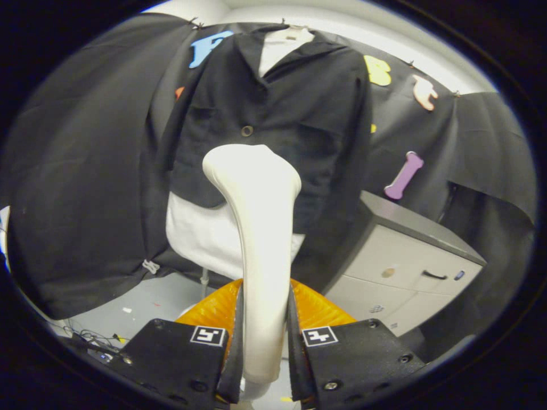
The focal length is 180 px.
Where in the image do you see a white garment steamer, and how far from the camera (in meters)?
(258, 228), 0.127 meters

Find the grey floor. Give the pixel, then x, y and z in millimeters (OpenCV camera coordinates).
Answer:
(156, 302), at (-743, 710, 824)

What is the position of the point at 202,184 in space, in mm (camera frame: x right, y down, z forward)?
(-138, -47, 338)

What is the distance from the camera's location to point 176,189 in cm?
35.1

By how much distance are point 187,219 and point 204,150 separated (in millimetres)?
168

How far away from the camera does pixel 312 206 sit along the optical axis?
0.345 m

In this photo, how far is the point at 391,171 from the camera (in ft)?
2.468

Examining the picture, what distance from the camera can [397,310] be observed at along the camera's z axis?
332 mm

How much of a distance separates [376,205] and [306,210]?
16.8 centimetres

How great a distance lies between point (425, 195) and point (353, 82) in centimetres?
86.3

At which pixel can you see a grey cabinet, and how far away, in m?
(405, 255), 0.286 m

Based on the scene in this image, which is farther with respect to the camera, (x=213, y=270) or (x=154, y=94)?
(x=154, y=94)

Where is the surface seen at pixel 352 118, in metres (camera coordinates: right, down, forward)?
(0.174, -0.218, 0.332)

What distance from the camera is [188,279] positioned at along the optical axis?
113.2cm

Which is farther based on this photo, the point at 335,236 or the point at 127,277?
the point at 127,277

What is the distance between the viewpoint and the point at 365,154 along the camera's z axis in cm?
34.0

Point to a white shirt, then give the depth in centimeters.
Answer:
[209,236], 35.6 centimeters

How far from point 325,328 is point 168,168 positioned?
0.452 metres

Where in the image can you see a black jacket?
(287, 113)

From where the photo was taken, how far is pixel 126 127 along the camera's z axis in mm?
590

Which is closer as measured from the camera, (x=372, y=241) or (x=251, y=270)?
(x=251, y=270)

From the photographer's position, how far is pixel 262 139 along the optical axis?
32.1 centimetres
